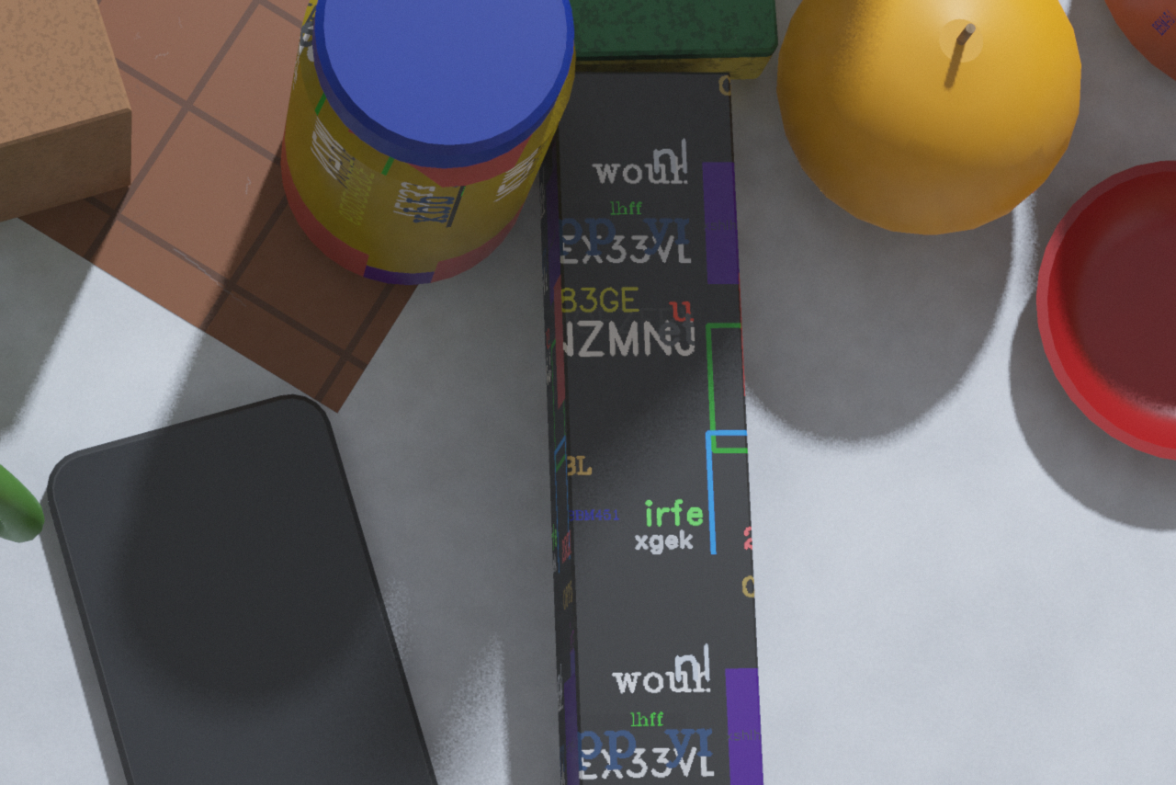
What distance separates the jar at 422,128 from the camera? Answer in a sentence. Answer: The camera sees the jar at 422,128 at a depth of 31.8 inches.
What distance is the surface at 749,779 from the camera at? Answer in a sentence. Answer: In camera coordinates, the surface at 749,779 has a depth of 34.3 inches.
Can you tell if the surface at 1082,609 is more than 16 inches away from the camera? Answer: Yes.
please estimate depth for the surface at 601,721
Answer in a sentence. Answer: From the look of it, the surface at 601,721 is 34.3 inches from the camera.
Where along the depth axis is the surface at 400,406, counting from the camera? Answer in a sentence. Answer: Looking through the camera, the surface at 400,406 is about 36.2 inches away.
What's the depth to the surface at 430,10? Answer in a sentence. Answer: Looking through the camera, the surface at 430,10 is about 32.1 inches away.
